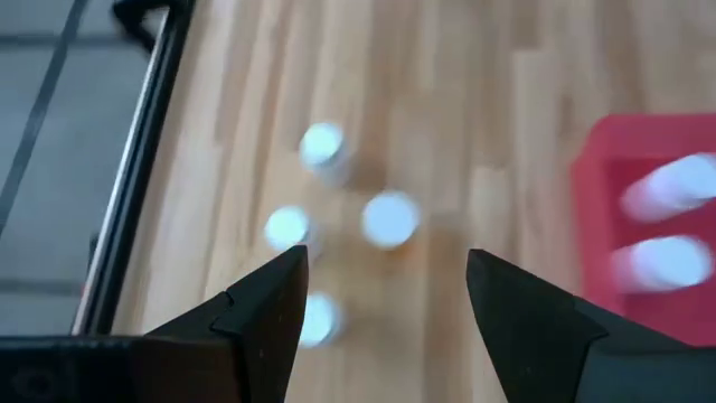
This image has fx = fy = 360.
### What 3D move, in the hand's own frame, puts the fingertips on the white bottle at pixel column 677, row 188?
right by 0.237 m, then down by 0.028 m, then forward by 0.173 m

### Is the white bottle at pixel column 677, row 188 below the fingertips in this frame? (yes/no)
no

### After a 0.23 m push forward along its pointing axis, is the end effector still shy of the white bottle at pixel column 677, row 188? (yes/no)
no

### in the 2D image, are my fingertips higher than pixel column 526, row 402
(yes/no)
yes

